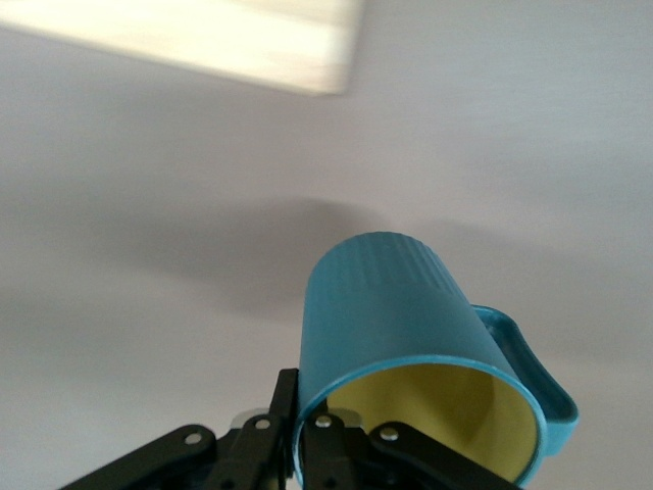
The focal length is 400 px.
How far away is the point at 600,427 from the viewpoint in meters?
0.332

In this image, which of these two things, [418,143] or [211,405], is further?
[211,405]

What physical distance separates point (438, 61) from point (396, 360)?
0.198m

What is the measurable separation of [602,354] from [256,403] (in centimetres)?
28.5

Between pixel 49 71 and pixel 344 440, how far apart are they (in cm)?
28.7

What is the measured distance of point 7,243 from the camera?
297mm

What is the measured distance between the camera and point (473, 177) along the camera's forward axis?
0.868 ft

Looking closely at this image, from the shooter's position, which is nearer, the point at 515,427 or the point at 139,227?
the point at 515,427

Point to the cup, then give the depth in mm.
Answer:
[393,306], 141 mm

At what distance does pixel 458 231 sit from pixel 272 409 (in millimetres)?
196

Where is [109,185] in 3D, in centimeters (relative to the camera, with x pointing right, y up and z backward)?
(-15.5, 4.3, -27.8)

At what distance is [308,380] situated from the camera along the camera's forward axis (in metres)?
0.134

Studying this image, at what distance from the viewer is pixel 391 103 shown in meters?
0.251

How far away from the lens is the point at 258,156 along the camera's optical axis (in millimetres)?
267

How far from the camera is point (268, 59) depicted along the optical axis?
0.769 feet

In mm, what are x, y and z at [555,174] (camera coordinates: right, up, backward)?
(151, 48, -261)

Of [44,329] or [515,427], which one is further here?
[44,329]

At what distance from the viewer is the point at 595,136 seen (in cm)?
25.1
